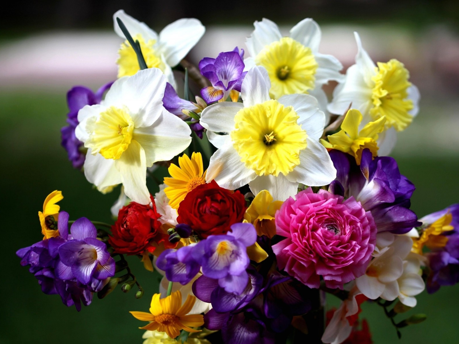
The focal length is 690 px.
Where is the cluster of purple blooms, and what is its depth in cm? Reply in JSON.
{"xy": [70, 262], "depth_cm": 41.9}
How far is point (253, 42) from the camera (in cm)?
48.5
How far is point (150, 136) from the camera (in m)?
0.444
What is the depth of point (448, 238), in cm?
50.2
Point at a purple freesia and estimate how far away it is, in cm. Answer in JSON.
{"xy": [376, 189], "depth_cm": 42.8}
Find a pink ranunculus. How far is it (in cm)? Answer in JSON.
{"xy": [323, 238], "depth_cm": 41.3}
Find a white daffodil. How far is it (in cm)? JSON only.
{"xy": [267, 141], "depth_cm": 43.0}
